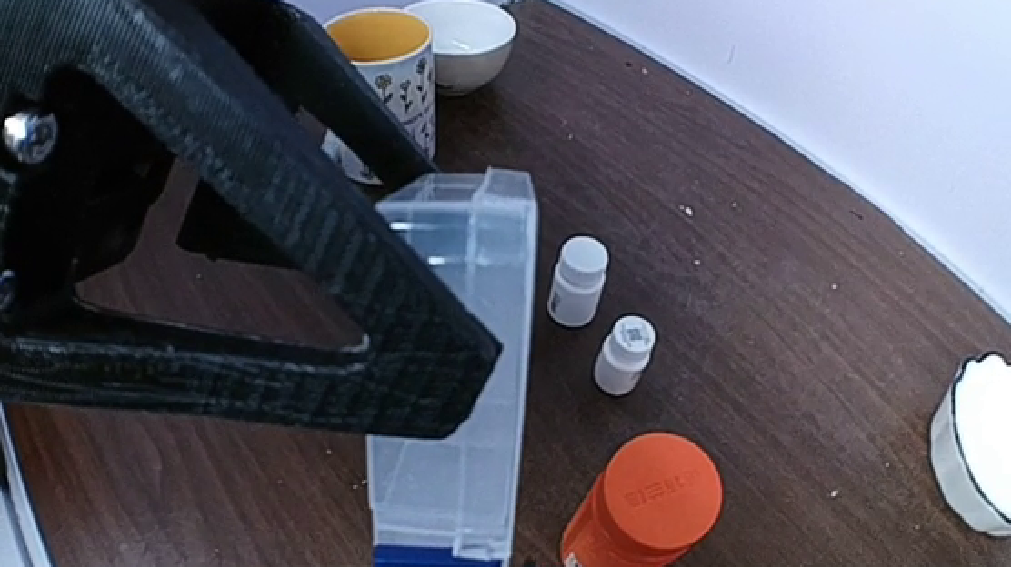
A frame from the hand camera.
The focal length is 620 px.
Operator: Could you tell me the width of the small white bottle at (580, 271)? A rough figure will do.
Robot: 3 centimetres
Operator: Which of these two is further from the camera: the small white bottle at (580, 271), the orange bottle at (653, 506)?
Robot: the small white bottle
